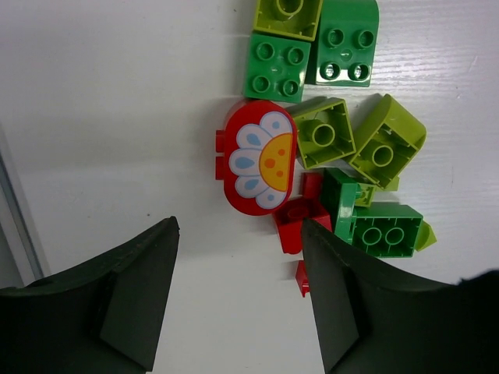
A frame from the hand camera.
Q: Would a left-to-right scan of this photo reach the dark green bricks located at (275, 66) before the edge strip located at (12, 218)?
A: no
Q: If the edge strip located at (12, 218) is the target, which direction of camera turn would worsen the aim, left or right?
A: right
